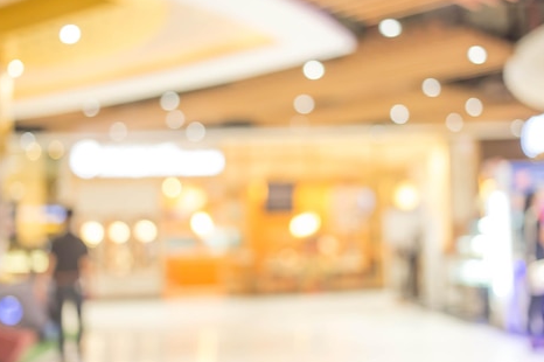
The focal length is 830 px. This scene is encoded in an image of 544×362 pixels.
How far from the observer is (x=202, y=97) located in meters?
14.9

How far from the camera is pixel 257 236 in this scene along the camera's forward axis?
20.4 meters

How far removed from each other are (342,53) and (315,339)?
383 centimetres

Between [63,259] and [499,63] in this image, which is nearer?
[63,259]

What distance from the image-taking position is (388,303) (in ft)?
57.3

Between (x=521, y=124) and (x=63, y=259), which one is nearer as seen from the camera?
(x=63, y=259)

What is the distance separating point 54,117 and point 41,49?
5.13 metres

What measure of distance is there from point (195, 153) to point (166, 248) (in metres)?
2.42

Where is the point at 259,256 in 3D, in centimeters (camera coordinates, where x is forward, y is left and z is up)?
(2041, 30, -184)

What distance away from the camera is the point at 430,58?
11.5 m

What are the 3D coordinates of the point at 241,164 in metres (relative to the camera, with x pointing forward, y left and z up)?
(20.36, 0.76, 0.41)

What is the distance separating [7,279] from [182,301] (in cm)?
787

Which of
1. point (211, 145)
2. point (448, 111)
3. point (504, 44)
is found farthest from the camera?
point (211, 145)

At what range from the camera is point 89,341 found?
11.4 m

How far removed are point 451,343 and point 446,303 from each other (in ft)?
17.4

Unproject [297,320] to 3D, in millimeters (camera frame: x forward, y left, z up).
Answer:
(13978, -420, -2336)

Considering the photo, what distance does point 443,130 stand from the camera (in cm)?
1778

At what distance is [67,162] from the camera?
65.2ft

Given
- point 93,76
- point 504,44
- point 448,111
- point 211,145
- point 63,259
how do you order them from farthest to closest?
point 211,145 → point 448,111 → point 93,76 → point 504,44 → point 63,259

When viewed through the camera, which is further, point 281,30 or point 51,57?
point 51,57

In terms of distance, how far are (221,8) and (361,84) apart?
513 centimetres

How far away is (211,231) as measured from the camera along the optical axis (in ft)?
68.1

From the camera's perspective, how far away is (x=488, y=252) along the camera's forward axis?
11.9 metres
